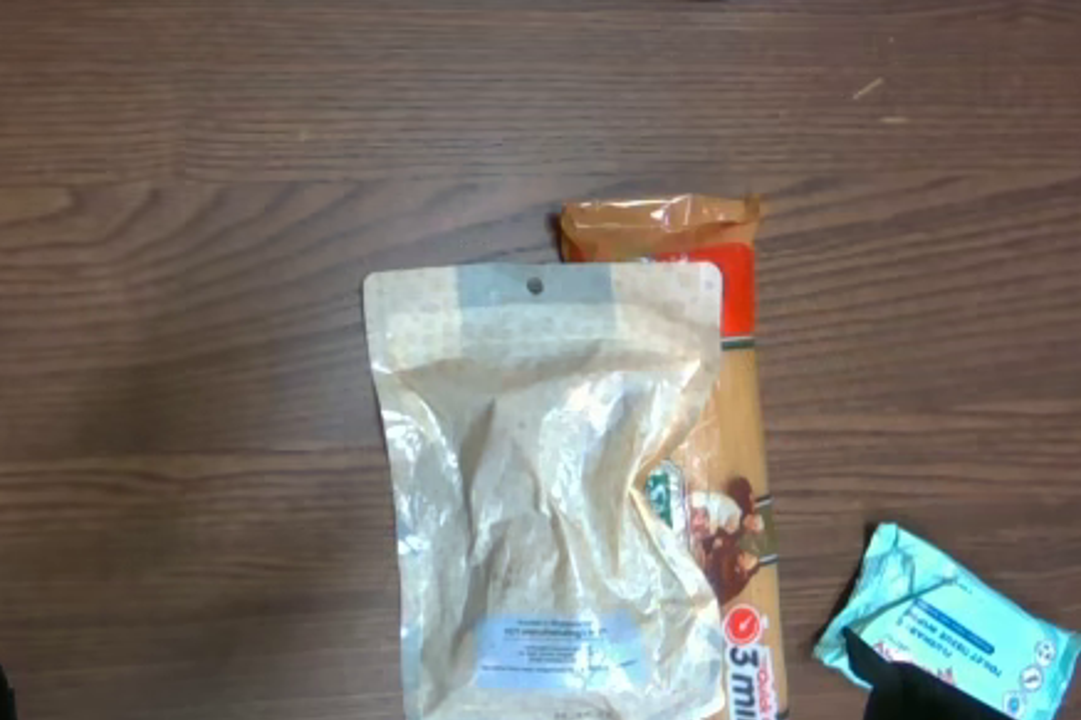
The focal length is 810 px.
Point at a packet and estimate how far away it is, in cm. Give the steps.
Pixel: (926, 614)
Endpoints: (854, 593), (1061, 698)
Span in the image = sqrt((1061 - 854)^2 + (698 - 593)^2) = 232 px
Physical span: about 12.2 cm
Depth = focal length * physical span / span in the image = 810 * 12.2 / 232 = 42.6 cm
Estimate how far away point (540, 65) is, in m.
0.386
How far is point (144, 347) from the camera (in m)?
0.368
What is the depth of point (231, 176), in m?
0.370
